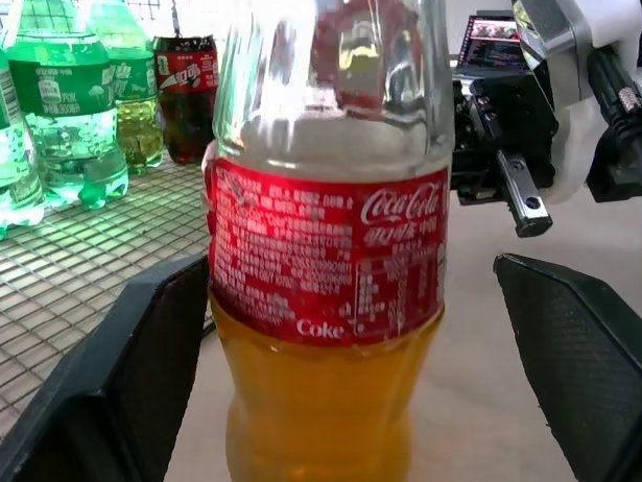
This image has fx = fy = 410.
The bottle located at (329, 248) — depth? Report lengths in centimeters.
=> 7.6 cm
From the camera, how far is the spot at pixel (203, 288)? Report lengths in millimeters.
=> 89 mm
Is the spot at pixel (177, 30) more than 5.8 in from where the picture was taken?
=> Yes
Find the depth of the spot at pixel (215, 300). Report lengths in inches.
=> 3.5 in
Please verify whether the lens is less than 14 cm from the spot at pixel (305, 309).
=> Yes
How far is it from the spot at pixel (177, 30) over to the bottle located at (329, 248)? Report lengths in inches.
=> 13.5 in
